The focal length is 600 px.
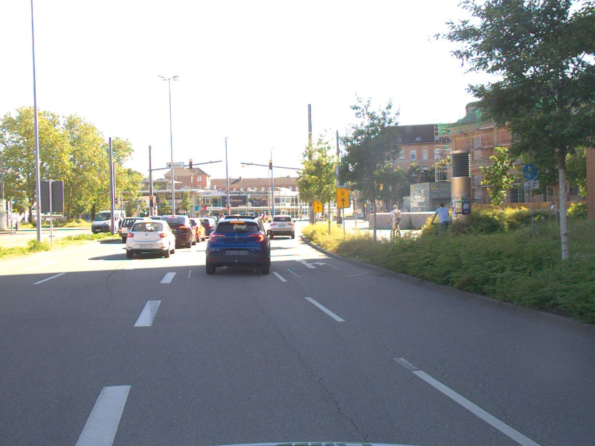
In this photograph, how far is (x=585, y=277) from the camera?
8770 mm

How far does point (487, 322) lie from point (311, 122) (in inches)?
1767

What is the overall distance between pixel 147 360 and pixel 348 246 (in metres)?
17.5

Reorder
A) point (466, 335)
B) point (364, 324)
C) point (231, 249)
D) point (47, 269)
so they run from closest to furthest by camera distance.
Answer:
1. point (466, 335)
2. point (364, 324)
3. point (231, 249)
4. point (47, 269)

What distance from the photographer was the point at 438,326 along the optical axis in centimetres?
859

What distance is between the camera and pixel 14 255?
22427 mm

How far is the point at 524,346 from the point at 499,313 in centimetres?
268

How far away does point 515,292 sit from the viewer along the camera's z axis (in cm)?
1015

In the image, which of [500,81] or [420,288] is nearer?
[500,81]

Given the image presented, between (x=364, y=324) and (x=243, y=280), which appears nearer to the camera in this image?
(x=364, y=324)

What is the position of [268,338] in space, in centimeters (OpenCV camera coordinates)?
(-38, 144, 786)

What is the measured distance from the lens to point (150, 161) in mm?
51089

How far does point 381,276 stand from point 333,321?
7064mm

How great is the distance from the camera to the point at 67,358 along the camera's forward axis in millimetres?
6637

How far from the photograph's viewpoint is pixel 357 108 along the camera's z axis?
70.3 ft

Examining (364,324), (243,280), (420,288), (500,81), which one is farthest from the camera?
(243,280)

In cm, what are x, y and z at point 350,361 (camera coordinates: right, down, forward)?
(59, 145, 663)

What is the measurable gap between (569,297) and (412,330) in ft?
7.42

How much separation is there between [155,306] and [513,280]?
6.27 m

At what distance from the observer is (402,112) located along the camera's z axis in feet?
70.5

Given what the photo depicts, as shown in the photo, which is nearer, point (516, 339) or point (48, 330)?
point (516, 339)

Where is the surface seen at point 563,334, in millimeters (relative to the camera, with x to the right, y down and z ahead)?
(3534, 1413, 7998)

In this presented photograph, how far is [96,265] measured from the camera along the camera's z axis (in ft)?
63.5
